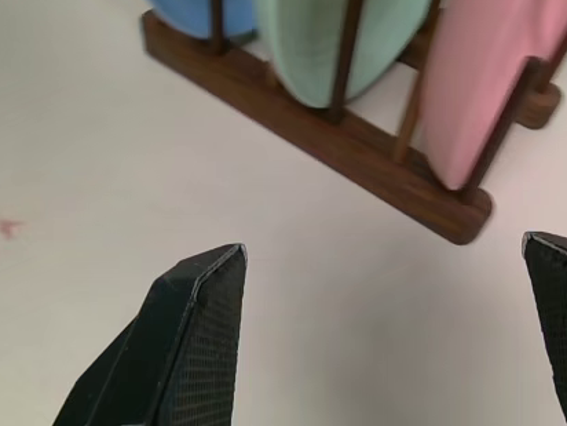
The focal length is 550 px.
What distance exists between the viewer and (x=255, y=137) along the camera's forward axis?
0.961 ft

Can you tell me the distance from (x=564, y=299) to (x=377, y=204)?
0.19 m

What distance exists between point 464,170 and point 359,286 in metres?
0.07

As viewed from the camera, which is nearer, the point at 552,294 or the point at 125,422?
the point at 125,422

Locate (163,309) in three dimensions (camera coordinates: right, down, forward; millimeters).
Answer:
(-16, 13, 72)

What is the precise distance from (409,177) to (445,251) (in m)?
0.04

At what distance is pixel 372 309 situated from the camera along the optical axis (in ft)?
0.77

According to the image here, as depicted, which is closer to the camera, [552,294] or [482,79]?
[552,294]

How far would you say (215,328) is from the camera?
0.08 metres

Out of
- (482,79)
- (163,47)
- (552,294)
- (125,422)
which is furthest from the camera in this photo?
(163,47)

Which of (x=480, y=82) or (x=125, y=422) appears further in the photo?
(x=480, y=82)

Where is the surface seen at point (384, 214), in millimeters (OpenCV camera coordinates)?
(51, 1, 270)

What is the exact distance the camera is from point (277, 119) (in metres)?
0.28

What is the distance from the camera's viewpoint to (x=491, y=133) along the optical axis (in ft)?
0.67

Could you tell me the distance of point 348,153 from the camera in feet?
0.87

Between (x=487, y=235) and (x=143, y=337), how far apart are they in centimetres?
23.1

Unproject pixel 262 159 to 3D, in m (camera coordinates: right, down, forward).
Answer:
(-0.010, -0.028, 0.284)

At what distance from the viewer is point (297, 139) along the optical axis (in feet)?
0.90

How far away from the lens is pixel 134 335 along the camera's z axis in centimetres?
6.9

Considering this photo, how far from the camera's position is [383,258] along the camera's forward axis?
0.25 metres

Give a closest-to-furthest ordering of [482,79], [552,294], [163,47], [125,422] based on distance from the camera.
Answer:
[125,422], [552,294], [482,79], [163,47]
